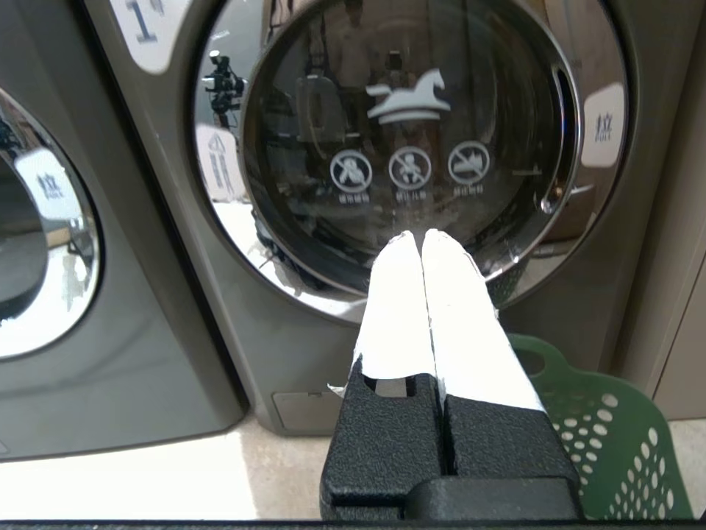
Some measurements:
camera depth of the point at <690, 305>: 0.677m
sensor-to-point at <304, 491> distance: 0.851m
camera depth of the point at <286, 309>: 0.730m
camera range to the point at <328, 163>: 0.595m
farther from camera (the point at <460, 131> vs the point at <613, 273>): the point at <613, 273>
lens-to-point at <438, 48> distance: 0.518m
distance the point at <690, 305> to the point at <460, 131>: 0.445m
